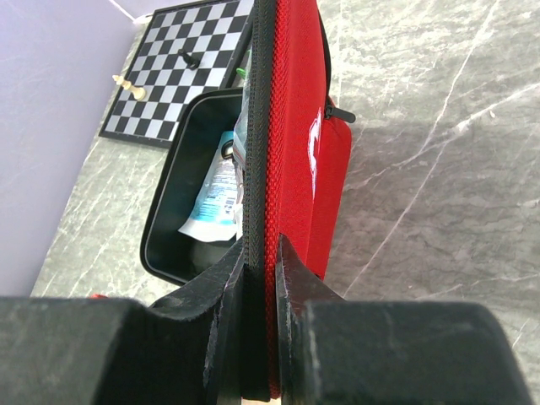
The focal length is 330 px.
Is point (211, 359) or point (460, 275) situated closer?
point (211, 359)

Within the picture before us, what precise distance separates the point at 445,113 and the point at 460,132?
0.097ft

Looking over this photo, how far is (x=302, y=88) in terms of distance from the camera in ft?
0.51

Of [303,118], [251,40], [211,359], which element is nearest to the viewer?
[211,359]

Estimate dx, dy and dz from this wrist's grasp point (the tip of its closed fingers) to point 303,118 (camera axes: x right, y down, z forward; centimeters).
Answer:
(1.8, -5.9, 1.2)

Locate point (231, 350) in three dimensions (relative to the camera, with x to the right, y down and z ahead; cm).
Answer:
(-1.1, 3.8, 8.3)

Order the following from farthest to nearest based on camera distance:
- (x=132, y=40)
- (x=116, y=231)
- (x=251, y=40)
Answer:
(x=132, y=40) → (x=116, y=231) → (x=251, y=40)

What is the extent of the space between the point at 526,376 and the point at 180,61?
2.202 ft

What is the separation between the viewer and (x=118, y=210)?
61.8cm

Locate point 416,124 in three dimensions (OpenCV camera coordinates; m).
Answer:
(0.162, -0.089, 0.384)

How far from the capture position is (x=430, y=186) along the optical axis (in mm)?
356

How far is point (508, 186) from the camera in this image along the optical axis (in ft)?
1.05

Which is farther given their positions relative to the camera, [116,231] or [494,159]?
[116,231]

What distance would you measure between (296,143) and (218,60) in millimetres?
482

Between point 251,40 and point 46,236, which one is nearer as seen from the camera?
point 251,40

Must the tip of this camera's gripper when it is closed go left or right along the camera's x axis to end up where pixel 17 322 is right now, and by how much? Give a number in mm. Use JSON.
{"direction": "left", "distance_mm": 20}

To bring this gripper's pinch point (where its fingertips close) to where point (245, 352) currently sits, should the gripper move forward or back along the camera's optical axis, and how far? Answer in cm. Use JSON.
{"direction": "back", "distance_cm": 3.7}

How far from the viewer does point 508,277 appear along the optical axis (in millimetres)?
299

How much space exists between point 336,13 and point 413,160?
10.90 inches

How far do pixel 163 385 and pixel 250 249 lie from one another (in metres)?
0.08

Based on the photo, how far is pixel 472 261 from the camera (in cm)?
31.7

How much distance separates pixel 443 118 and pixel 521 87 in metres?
0.08

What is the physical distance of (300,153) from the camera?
0.524 ft

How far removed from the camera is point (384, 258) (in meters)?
0.36

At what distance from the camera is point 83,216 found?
670mm

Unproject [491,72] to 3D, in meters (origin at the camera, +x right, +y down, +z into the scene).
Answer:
(0.236, -0.142, 0.360)

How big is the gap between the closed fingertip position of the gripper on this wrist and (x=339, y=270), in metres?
0.25
